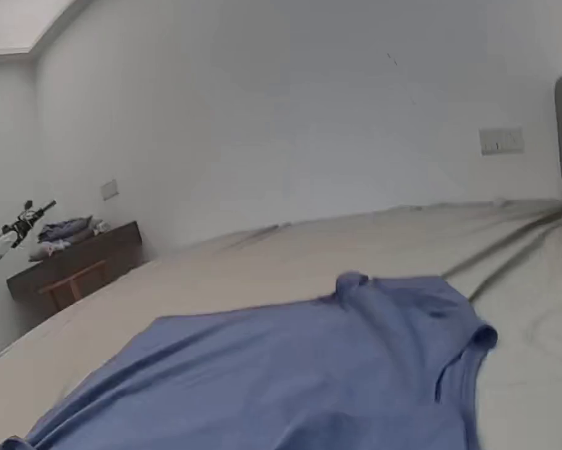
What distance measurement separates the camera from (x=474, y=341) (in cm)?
34.1

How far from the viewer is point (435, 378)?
11.92 inches

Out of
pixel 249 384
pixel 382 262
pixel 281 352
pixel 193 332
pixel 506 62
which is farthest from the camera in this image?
pixel 506 62

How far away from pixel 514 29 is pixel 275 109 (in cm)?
106.7

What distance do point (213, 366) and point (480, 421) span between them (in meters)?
0.373

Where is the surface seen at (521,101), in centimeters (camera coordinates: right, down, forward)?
(88.5, -55.7, 113.3)

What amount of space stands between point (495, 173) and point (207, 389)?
1.321 metres

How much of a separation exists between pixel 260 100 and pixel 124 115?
922 mm

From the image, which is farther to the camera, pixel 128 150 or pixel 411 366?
pixel 128 150

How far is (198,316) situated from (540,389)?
2.117 ft

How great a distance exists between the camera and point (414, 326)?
0.418 meters

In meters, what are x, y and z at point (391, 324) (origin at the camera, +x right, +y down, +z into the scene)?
(0.144, 0.130, 0.432)

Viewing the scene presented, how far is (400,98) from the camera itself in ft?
4.448

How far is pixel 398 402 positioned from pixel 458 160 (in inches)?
49.35

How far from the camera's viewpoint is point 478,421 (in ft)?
0.746

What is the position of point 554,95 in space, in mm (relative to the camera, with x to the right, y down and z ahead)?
(999, -600, 1061)

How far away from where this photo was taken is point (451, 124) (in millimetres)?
1282

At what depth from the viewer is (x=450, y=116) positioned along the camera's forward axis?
1280 mm

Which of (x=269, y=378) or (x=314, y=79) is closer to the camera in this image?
(x=269, y=378)

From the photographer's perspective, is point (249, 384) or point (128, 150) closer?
point (249, 384)

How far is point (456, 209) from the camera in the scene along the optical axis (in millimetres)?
1183

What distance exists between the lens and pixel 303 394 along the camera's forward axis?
0.348 m

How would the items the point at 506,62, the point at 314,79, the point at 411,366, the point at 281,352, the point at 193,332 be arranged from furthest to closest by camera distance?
the point at 314,79 > the point at 506,62 > the point at 193,332 > the point at 281,352 > the point at 411,366
